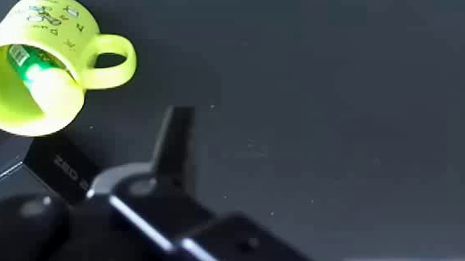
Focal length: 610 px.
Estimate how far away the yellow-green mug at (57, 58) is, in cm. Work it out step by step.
Physical span ~ 11.8 cm
Endpoints: (2, 129), (91, 16)
Apparent span = sqrt((91 - 2)**2 + (129 - 16)**2) = 144 px
Depth = focal length * physical span / apparent span = 610 * 11.8 / 144 = 50.0 cm
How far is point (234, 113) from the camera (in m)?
0.60
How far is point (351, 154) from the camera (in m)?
0.63
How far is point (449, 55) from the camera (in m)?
0.58
